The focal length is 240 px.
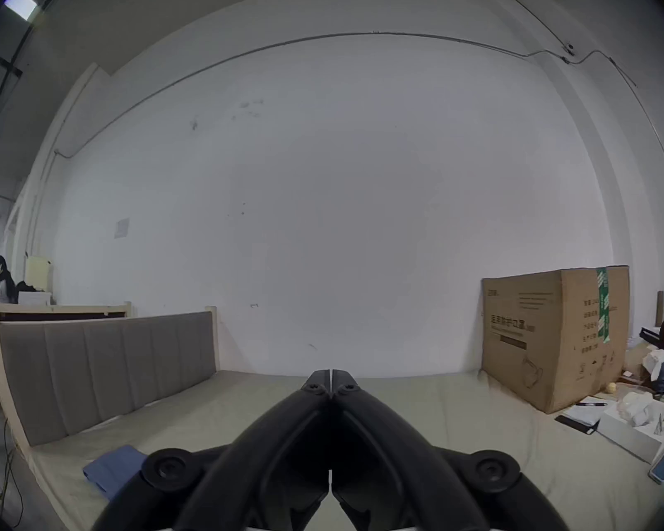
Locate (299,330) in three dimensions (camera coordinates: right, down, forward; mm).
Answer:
(-173, 345, 1211)

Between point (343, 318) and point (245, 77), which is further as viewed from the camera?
point (245, 77)

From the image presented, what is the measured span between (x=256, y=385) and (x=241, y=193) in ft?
3.654

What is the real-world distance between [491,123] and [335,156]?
1.115 metres

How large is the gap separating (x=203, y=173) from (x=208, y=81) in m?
1.170

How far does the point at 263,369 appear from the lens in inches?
47.69

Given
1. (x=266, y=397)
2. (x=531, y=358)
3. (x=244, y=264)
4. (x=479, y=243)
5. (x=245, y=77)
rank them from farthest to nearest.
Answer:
(x=245, y=77) > (x=244, y=264) > (x=479, y=243) > (x=266, y=397) > (x=531, y=358)

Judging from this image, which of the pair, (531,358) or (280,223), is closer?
(531,358)

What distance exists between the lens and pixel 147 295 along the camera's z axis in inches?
54.63

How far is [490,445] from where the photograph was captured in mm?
421

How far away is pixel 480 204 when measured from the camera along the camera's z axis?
3.746ft

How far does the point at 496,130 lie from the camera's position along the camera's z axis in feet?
3.809

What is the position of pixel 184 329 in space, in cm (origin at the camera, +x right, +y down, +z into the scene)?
(-71.5, 30.8, 97.2)

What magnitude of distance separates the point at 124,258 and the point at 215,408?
160.5 cm

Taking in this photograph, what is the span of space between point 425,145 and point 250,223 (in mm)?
1145

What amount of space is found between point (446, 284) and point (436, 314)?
16.4 cm

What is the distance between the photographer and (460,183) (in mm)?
1171

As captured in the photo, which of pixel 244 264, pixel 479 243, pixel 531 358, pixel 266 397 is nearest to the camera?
pixel 531 358

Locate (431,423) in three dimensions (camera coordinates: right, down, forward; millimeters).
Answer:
(327, 517, 614)

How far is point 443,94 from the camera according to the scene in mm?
1240

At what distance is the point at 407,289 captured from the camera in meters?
1.157

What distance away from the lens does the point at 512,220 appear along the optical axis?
3.616 feet

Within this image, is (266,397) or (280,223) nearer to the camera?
(266,397)
